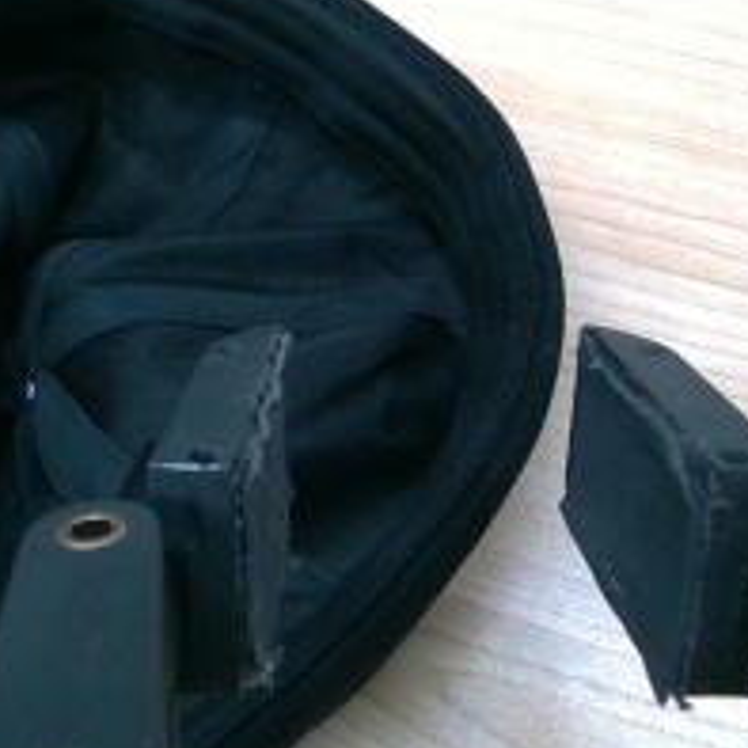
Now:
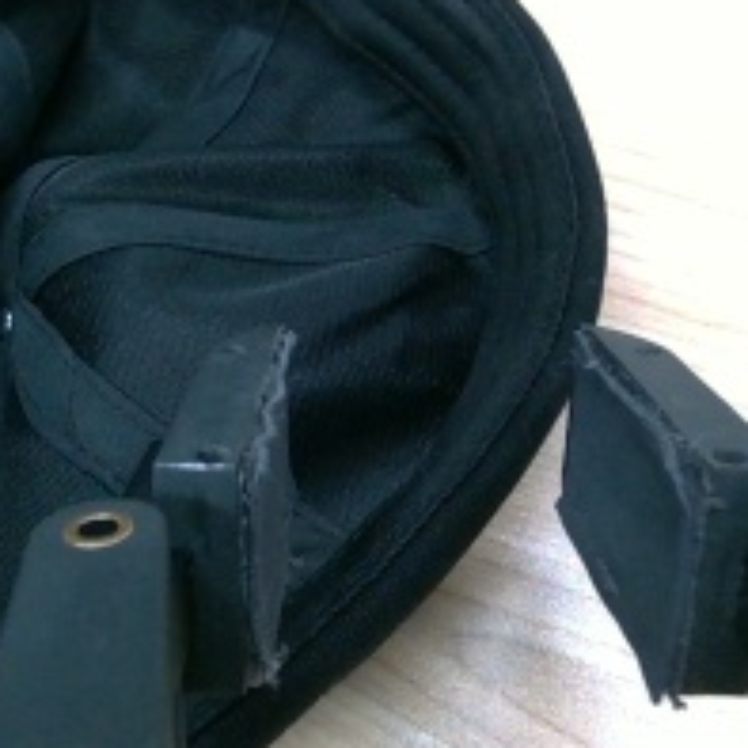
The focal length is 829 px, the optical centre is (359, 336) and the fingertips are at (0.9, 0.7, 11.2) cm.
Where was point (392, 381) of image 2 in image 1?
[378, 441]
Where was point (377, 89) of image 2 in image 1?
[362, 170]
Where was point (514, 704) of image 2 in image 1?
[494, 735]
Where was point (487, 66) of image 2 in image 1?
[458, 151]
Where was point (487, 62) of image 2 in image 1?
[458, 148]
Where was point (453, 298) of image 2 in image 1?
[433, 362]
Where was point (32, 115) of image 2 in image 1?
[50, 203]
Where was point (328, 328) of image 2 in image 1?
[319, 391]
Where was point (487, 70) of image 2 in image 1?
[459, 155]
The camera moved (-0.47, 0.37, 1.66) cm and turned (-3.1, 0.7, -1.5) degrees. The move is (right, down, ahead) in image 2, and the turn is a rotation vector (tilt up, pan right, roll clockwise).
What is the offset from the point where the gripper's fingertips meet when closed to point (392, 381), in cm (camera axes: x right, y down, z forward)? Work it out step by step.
Same point in image 1: (378, 441)
Lens distortion: small
With the camera's turn undone = (378, 441) rotated by (3.1, -0.7, 1.5) degrees = (366, 396)
Parallax in x = 366 − 392 = -26 px
Pixels from centre = 366 − 359 = 7 px
Depth = (focal length × move right − pixels from centre × move ahead) / parallax = (829 × (-0.47) − 7 × 1.66) / (-26) = (-389.63 − 11.62) / (-26) = -401.25 / (-26) = 15.4 cm
Right of the camera = (x − centre x) × depth / focal length = (392 − 359) × 15.4 / 829 = 0.6 cm
Down from the camera = (y − centre y) × depth / focal length = (381 − 336) × 15.4 / 829 = 0.8 cm
From the fingertips = (right, down, depth) − fingertips = (0.6, 0.8, 15.4) − (0.9, 0.7, 11.2) = (-0.3, 0.1, 4.2) cm
Between the fingers? no
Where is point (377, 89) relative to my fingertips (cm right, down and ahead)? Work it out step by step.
Same point in image 1: (362, 170)
Lens distortion: small
With the camera's turn undone = (362, 170) rotated by (3.1, -0.7, 1.5) degrees = (357, 123)
Parallax in y = 123 − 89 = 34 px
Pixels from centre = 123 − 336 = -213 px
Depth = (focal length × move down − pixels from centre × move ahead) / parallax = (829 × 0.37 − (-213) × 1.66) / 34 = (306.73 − (-353.58)) / 34 = 660.31 / 34 = 19.4 cm
Right of the camera = (x − centre x) × depth / focal length = (377 − 359) × 19.4 / 829 = 0.4 cm
Down from the camera = (y − centre y) × depth / focal length = (89 − 336) × 19.4 / 829 = -5.8 cm
From the fingertips = (right, down, depth) − fingertips = (0.4, -5.8, 19.4) − (0.9, 0.7, 11.2) = (-0.5, -6.5, 8.2) cm
Between the fingers? no
